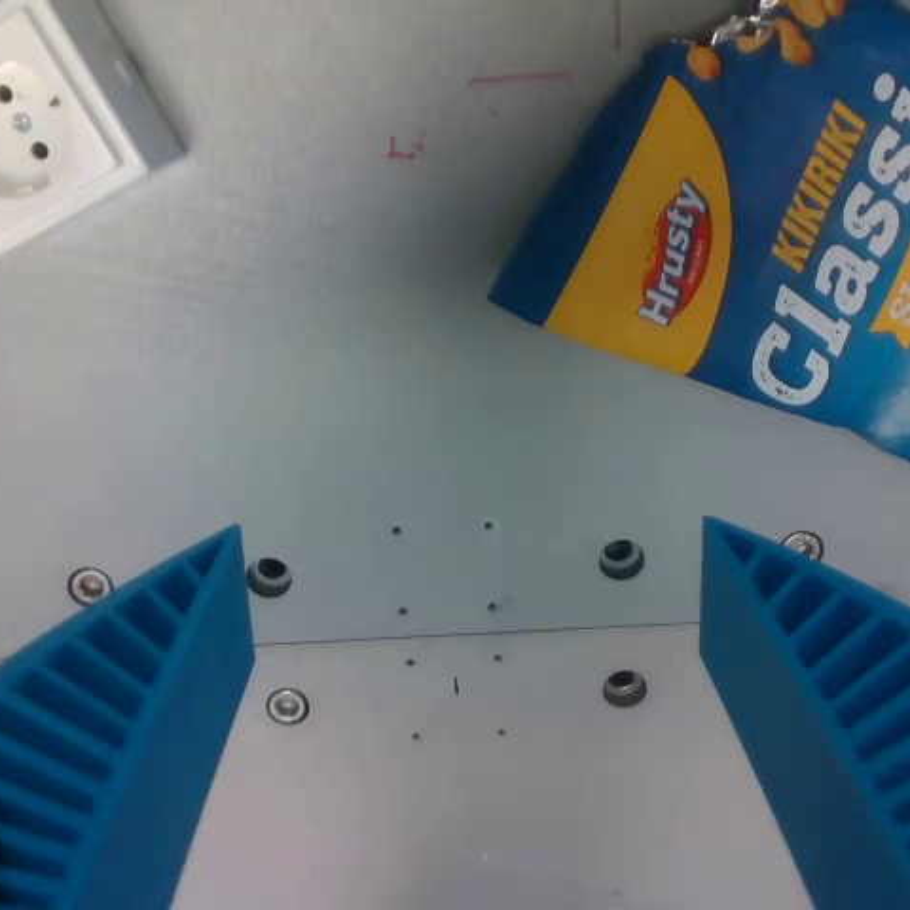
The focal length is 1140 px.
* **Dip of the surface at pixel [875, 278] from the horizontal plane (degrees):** 4
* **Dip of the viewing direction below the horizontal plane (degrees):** 69
